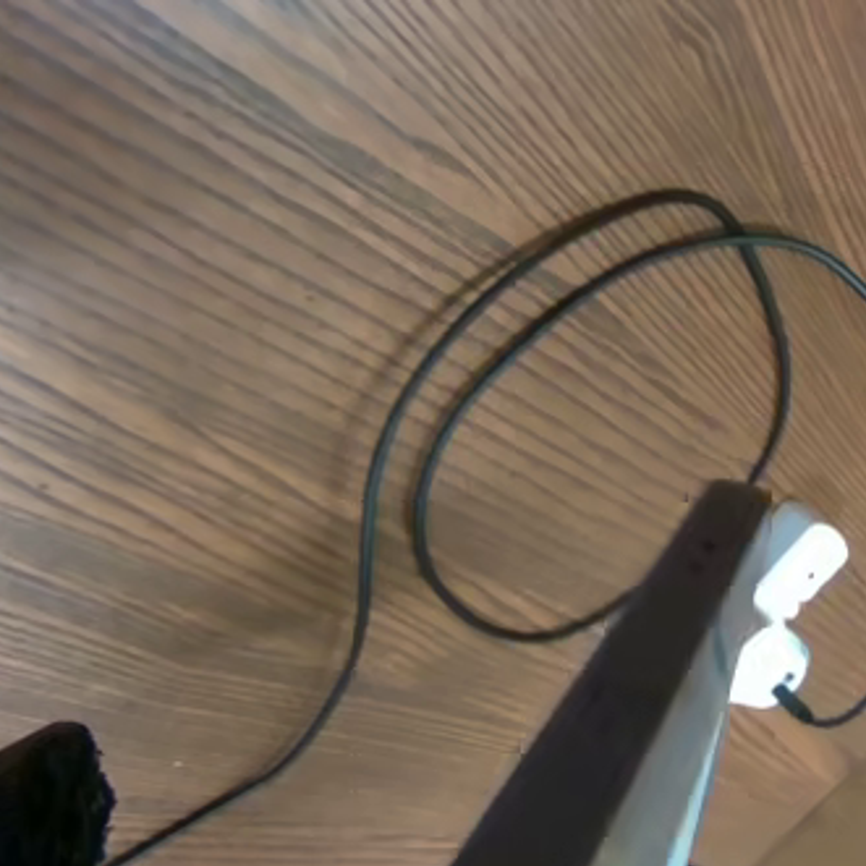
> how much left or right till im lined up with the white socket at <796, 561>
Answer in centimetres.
14.9 right
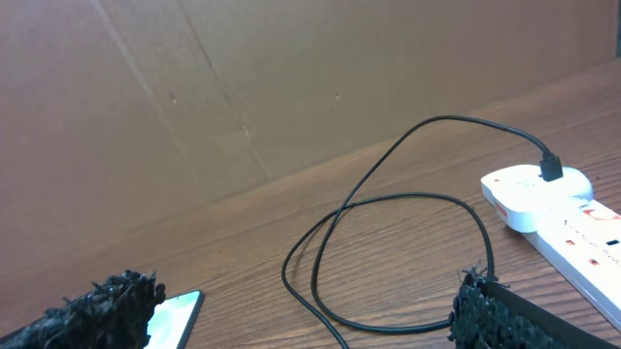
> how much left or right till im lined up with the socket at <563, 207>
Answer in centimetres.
21.2 right
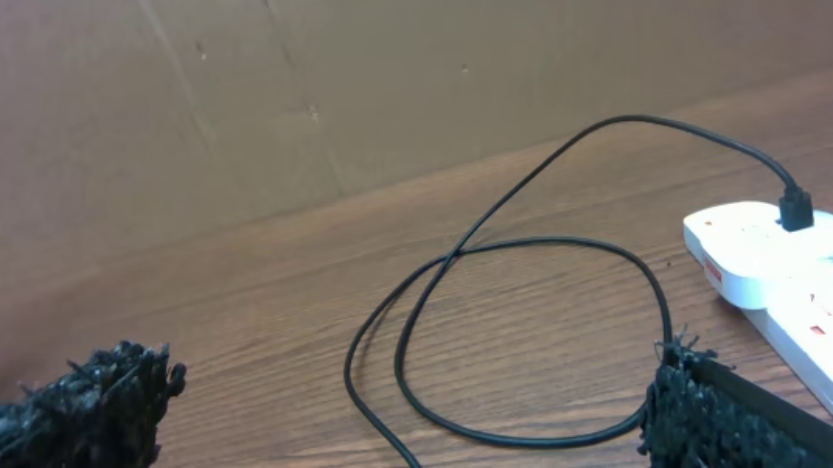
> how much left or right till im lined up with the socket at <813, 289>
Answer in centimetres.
21.5 right
